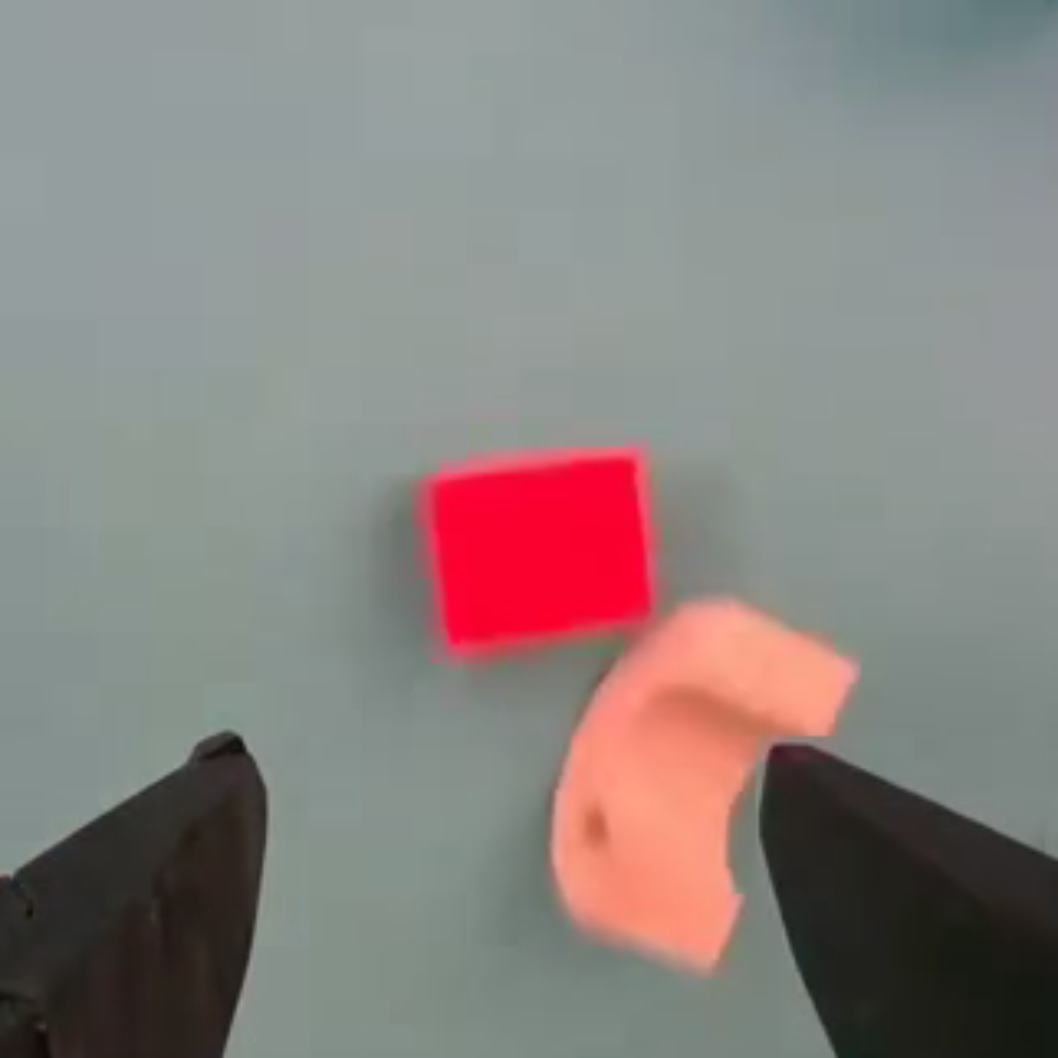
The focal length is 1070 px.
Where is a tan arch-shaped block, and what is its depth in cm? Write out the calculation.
Pixel: (685, 773)
Opposite edges: (602, 937), (762, 613)
Apparent span = sqrt((762 - 602)**2 + (937 - 613)**2) = 361 px
Real span ~ 6.1 cm
Depth = focal length * real span / apparent span = 1070 * 6.1 / 361 = 18.1 cm
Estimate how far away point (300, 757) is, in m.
0.184
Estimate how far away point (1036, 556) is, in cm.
24.4
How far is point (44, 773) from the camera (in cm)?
16.9
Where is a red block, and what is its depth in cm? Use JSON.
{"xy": [543, 547], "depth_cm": 17.6}
